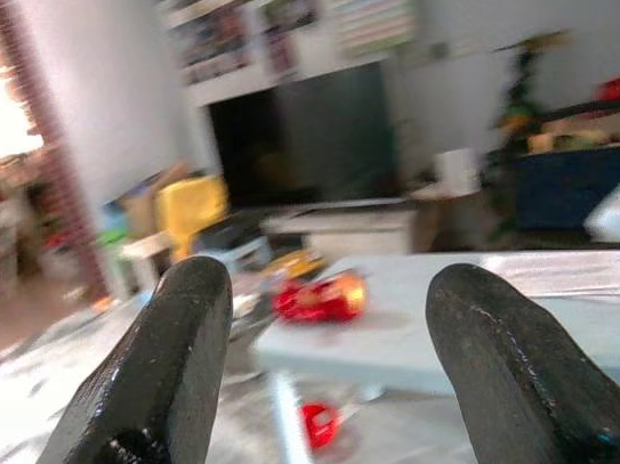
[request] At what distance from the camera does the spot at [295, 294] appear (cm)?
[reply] 96 centimeters
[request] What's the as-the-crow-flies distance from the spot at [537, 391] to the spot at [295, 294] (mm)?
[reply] 905 millimeters
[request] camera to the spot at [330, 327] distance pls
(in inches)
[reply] 37 inches
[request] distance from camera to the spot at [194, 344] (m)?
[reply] 0.07 meters
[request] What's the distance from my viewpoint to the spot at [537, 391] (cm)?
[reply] 6 centimeters
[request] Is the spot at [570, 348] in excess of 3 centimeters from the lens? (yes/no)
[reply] Yes
